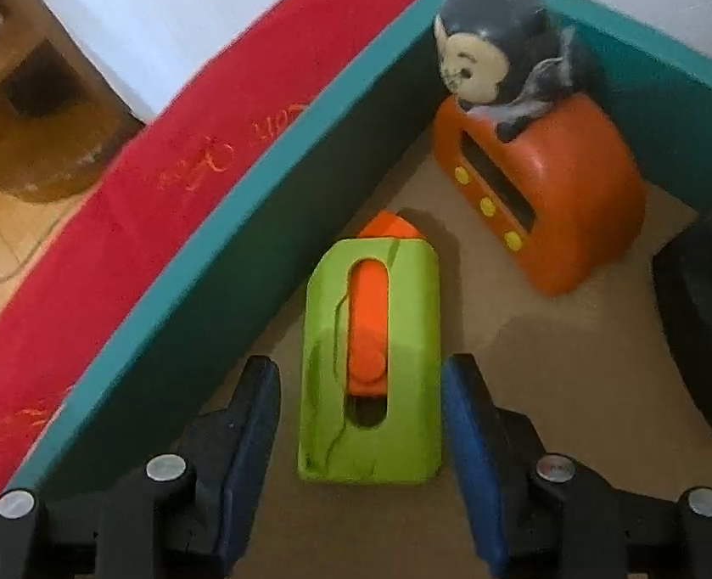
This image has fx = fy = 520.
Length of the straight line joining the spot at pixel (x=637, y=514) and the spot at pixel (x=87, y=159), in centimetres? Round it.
114 cm
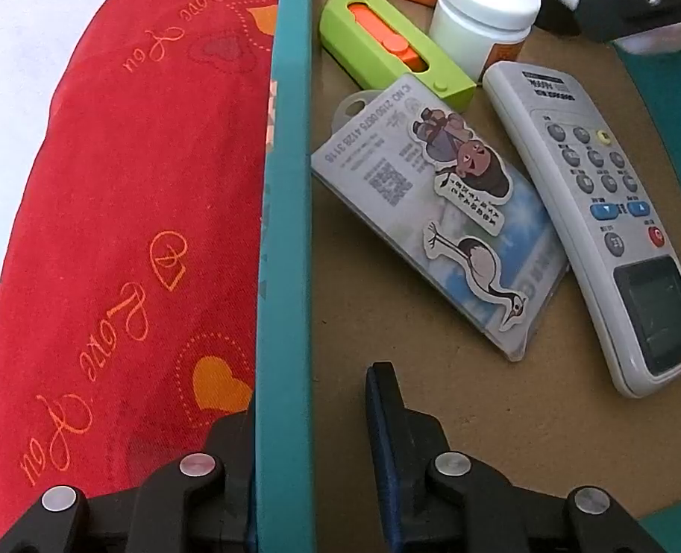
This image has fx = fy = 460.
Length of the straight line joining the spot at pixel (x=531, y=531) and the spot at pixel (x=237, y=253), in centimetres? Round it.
11 cm
